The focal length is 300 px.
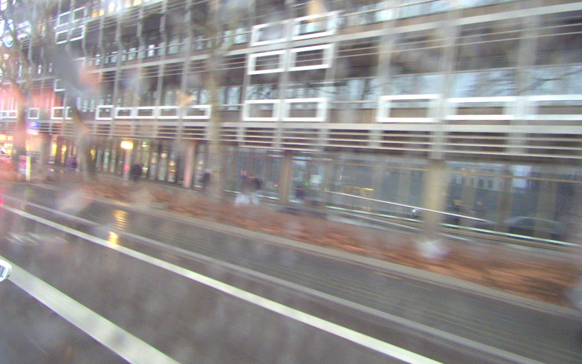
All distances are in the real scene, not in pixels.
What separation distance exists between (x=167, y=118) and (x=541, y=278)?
20.1 metres

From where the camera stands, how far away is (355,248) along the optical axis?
7612 millimetres

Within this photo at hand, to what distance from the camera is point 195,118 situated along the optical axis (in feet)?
60.8

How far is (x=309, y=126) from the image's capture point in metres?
14.6

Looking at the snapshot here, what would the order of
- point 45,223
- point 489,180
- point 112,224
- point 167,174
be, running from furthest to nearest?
point 167,174 → point 489,180 → point 112,224 → point 45,223

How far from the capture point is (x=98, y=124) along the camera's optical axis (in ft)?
77.9

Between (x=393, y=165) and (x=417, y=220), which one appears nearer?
(x=417, y=220)

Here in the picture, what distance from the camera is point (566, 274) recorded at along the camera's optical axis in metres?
5.35

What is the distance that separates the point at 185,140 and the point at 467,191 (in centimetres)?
1683

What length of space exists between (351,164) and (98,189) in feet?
43.4

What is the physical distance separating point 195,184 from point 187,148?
19.3 ft

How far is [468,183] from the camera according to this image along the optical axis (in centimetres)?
1225

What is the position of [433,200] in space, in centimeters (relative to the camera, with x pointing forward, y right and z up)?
(1294, 609, -41)

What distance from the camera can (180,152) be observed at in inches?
997

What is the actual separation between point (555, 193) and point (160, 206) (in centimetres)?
2536

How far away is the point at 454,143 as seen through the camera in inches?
459

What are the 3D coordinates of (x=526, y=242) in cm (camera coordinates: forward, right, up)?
(1133, 887, -191)

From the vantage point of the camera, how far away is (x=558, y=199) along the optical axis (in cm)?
2079

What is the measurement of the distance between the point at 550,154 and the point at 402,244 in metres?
7.47

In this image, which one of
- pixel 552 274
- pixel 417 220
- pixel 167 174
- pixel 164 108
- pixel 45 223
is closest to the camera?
pixel 552 274

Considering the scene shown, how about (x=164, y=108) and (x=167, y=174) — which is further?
(x=167, y=174)

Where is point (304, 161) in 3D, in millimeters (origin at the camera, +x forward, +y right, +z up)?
(16047, 671, 1475)

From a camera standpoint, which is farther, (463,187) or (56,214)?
(463,187)
